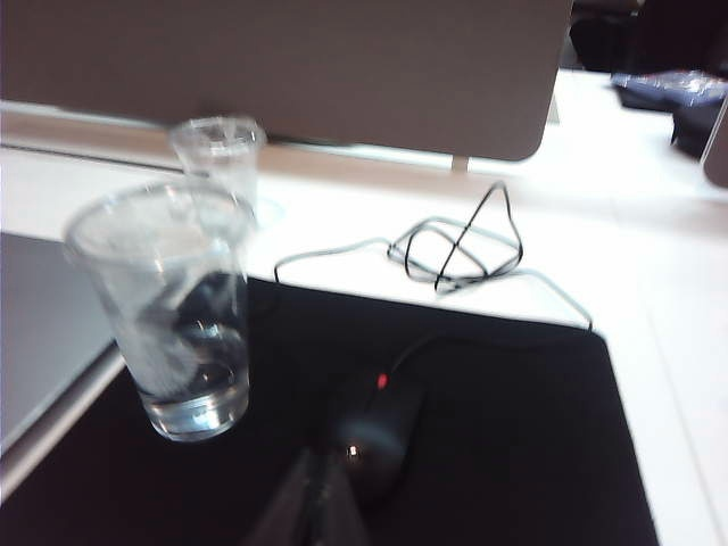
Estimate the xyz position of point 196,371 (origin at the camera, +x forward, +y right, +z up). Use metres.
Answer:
(0.304, -0.102, -0.059)

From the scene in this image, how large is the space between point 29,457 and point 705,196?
0.785 meters

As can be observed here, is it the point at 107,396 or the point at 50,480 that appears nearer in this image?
the point at 50,480

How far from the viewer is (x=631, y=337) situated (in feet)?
1.451

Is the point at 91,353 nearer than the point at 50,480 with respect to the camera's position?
No

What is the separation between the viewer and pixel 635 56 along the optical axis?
9.252ft

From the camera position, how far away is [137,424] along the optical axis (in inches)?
13.52

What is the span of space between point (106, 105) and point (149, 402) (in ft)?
2.200

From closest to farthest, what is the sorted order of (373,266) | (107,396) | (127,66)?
(107,396), (373,266), (127,66)

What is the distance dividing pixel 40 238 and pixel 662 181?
30.21 inches

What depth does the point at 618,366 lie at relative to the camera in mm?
410

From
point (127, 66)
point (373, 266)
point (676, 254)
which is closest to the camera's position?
point (373, 266)

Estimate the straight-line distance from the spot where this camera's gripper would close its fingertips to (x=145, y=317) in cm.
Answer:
20.6

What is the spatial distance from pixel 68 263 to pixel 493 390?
1.265 feet

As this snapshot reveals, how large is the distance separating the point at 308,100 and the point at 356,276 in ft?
1.129

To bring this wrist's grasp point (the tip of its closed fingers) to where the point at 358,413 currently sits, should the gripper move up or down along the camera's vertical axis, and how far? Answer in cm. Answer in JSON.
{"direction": "down", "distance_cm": 5.2}

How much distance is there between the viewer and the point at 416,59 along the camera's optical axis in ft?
2.177

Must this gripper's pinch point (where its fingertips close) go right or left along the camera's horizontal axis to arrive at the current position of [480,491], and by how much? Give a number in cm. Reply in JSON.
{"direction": "right", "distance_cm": 7.4}

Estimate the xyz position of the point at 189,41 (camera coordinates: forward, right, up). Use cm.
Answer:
(72.7, -25.3, 32.1)

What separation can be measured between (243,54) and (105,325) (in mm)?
468

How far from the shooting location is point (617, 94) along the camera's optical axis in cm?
111.6

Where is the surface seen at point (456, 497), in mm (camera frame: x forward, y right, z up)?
(305, 51, -133)

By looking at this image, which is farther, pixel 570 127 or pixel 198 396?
pixel 570 127

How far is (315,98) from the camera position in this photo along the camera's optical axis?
727 mm

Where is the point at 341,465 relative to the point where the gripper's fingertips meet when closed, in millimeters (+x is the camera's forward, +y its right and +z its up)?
(201, -8, -74)

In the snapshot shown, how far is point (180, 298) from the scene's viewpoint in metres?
0.268

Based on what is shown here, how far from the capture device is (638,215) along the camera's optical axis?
2.093ft
